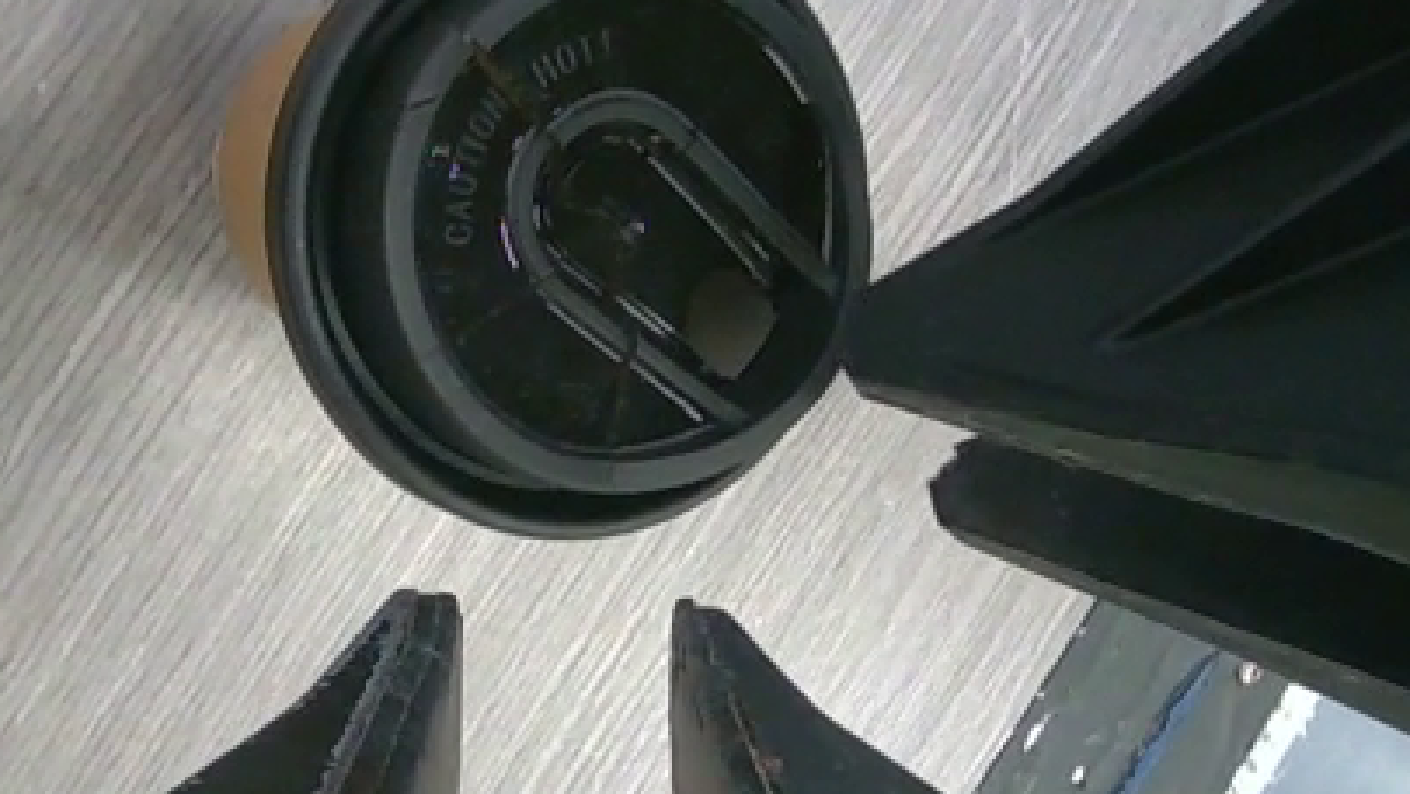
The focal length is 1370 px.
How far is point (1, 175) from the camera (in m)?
0.24
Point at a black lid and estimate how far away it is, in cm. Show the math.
Position in the image: (569, 172)
Opposite edges: (273, 208), (865, 208)
Size in pixels = 865 - 273 = 592 px
True size ~ 8.0 cm
Distance from the camera = focal length * true size / size in pixels = 1370 * 8.0 / 592 = 18.5 cm
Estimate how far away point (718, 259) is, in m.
0.19
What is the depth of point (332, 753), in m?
0.10
